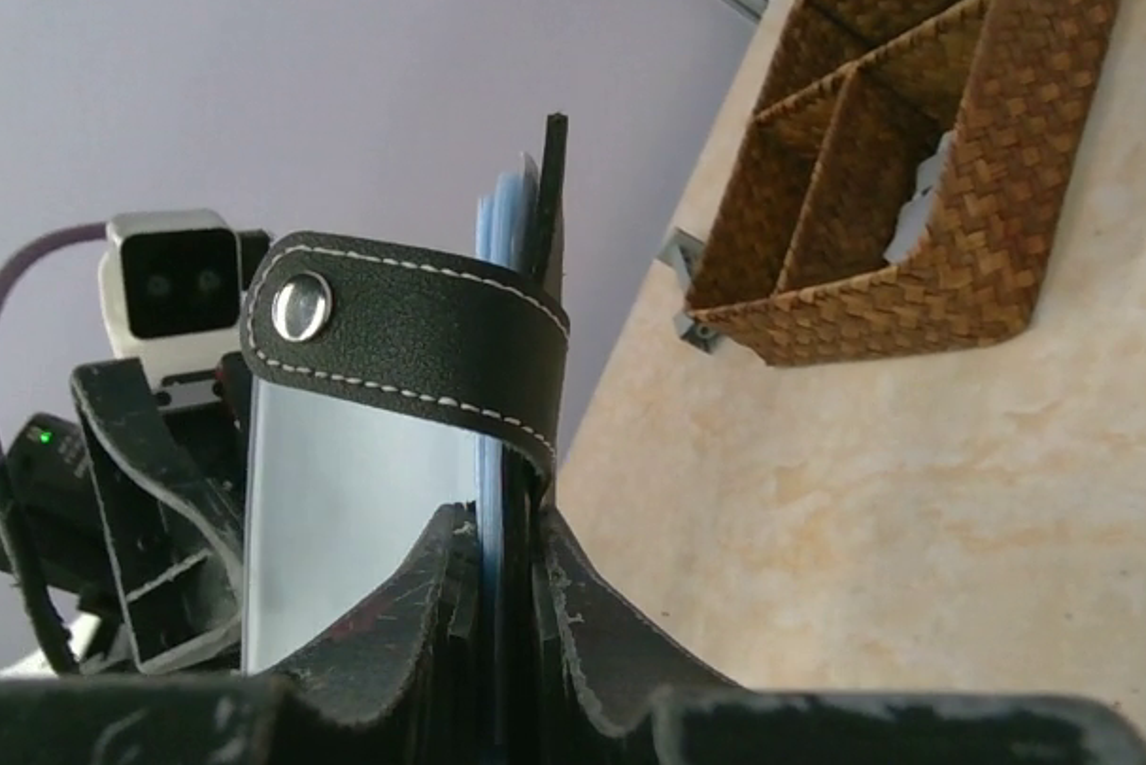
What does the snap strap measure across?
2.3 cm

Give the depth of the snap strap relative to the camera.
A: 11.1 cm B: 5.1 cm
A

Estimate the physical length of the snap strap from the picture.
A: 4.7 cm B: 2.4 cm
A

